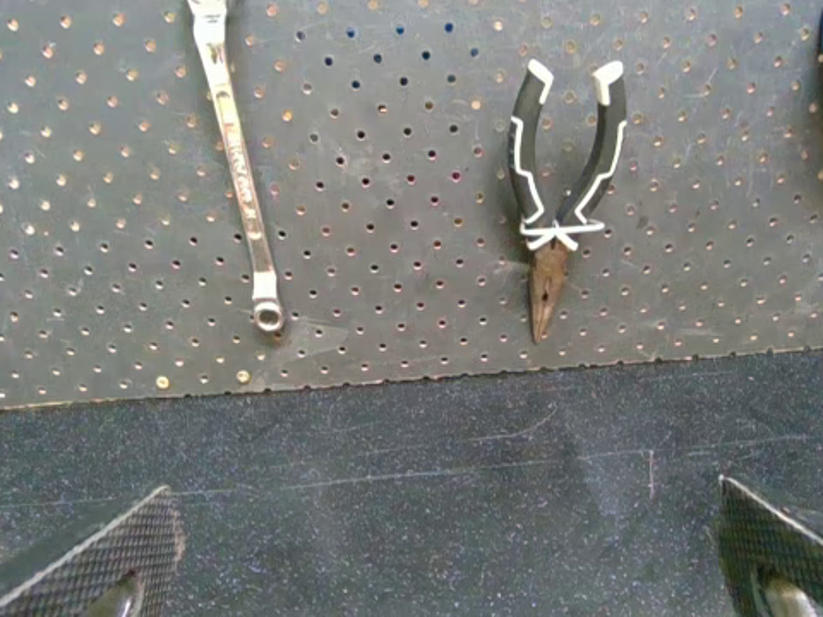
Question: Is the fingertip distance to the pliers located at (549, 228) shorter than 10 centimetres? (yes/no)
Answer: no

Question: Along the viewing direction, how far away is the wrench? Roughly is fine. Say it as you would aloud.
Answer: twenty-seven centimetres

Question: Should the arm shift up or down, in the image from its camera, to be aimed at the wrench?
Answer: up

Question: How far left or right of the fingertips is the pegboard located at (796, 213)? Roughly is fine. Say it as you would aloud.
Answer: twenty-one centimetres right

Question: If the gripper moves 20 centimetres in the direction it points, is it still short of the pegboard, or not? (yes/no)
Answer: yes

